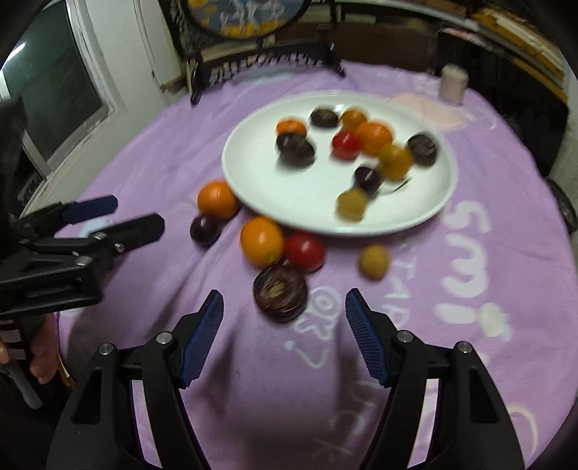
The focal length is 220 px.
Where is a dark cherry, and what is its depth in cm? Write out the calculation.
Pixel: (205, 227)
Opposite edges: (199, 245), (210, 216)
Apparent size = √((210 - 199)² + (245 - 216)²) = 31 px
Physical size ≈ 2.7 cm
Depth = focal length · physical size / apparent size = 220 · 2.7 / 31 = 19.2 cm
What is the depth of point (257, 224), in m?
0.16
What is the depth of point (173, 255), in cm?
19.5
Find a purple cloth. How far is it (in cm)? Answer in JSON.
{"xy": [281, 397], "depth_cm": 12.0}
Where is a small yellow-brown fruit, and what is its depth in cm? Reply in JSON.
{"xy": [374, 260], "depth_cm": 14.8}
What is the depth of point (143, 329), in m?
0.15
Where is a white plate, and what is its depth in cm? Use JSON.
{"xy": [296, 198], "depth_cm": 20.6}
